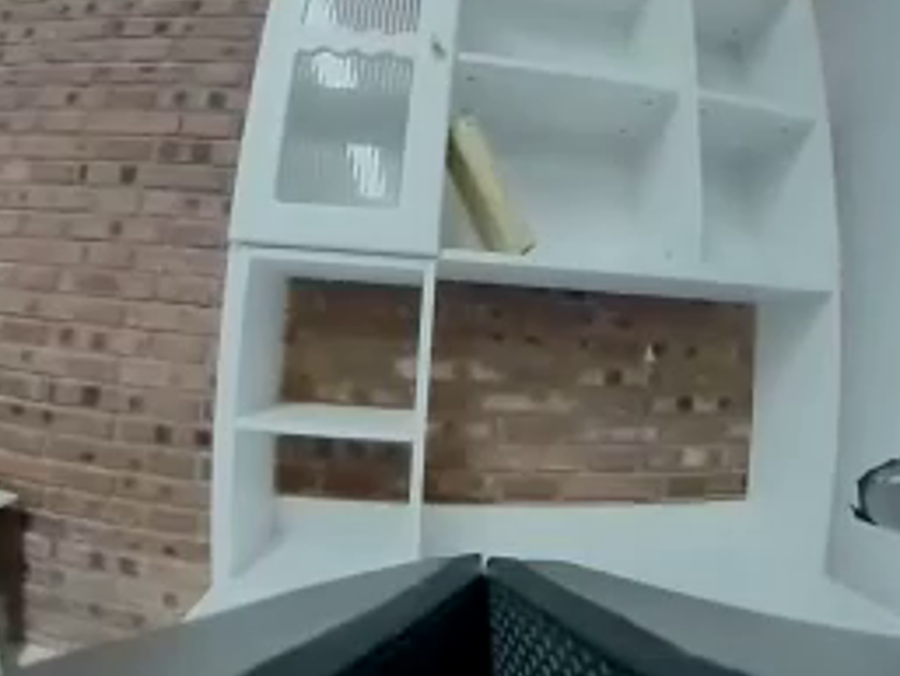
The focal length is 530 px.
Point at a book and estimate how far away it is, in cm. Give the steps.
Pixel: (481, 190)
Opposite edges: (451, 123), (511, 253)
Size in pixels = √((511 − 451)² + (253 − 123)²) = 143 px
Real size ≈ 22.3 cm
Distance from the camera = focal length × real size / size in pixels = 530 × 22.3 / 143 = 82.7 cm
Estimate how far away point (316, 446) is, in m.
1.00
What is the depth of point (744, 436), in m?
1.15
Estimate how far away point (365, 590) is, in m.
0.10
